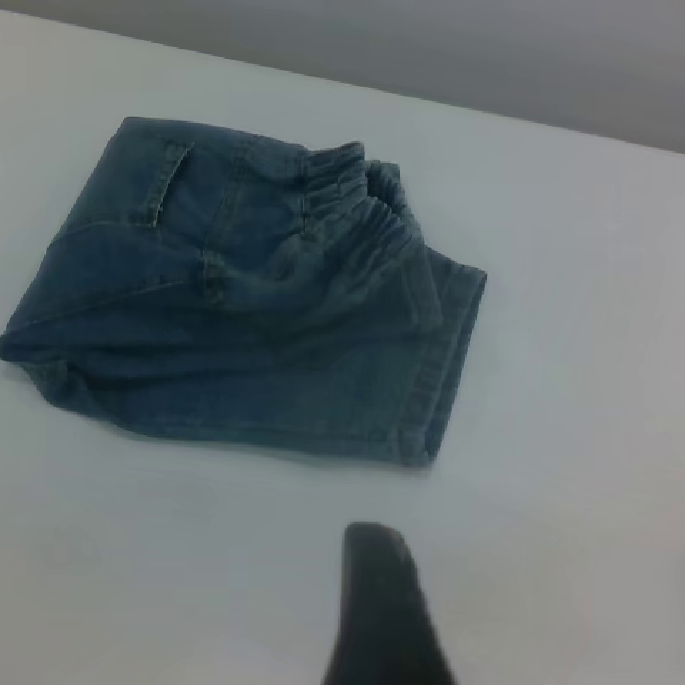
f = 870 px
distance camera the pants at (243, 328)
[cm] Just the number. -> 53.0
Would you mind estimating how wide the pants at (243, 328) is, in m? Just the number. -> 0.287
